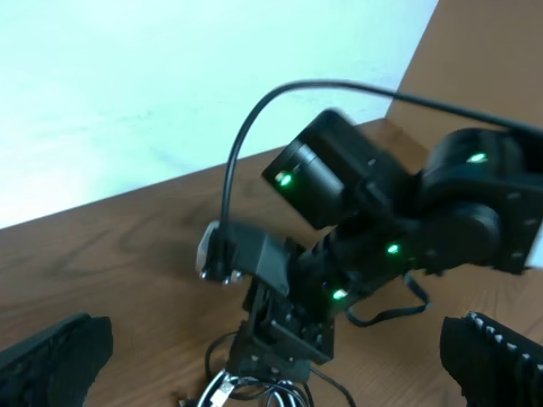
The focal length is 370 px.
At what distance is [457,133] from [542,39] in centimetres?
70.5

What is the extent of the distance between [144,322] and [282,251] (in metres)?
0.26

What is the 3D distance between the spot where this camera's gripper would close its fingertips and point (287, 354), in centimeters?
21.2

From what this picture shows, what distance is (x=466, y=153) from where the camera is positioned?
8.02 inches

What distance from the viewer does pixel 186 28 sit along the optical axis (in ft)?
1.64

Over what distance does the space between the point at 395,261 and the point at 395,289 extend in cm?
40.5

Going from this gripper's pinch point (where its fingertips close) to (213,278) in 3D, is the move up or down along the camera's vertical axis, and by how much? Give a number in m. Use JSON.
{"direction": "down", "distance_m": 0.026}

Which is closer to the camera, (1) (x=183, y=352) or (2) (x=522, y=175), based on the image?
(2) (x=522, y=175)

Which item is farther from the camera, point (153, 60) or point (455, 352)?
point (153, 60)

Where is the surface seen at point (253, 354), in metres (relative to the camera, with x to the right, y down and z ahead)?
(-0.014, 0.121, 0.295)

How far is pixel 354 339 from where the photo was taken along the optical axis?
1.724 feet

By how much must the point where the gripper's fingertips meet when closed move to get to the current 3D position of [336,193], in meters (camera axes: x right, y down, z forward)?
(0.041, -0.040, 0.142)

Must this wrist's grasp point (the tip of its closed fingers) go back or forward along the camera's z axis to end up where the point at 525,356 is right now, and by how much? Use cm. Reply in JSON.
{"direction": "back", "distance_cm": 2.7}

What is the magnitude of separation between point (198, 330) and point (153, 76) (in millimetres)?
354

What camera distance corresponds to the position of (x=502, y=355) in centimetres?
7.1

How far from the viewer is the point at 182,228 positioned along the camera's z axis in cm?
59.8

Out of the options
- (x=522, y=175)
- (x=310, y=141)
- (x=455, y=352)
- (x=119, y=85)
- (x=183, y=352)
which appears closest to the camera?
(x=455, y=352)

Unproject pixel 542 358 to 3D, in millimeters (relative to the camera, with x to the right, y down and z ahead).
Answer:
(51, 29, 67)

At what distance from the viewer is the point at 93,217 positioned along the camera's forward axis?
57.5 cm

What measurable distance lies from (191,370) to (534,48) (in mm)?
863

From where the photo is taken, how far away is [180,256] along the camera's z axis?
22.11 inches

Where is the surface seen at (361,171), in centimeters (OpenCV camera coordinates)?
(5.6, -2.0, 22.8)

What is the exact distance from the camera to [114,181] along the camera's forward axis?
0.59 m

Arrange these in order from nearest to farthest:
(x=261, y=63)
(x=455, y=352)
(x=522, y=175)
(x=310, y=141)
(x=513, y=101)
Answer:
(x=455, y=352) < (x=522, y=175) < (x=310, y=141) < (x=261, y=63) < (x=513, y=101)

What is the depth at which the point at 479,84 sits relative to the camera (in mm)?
830

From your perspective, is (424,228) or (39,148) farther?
(39,148)

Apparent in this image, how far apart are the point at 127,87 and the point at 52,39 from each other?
0.354ft
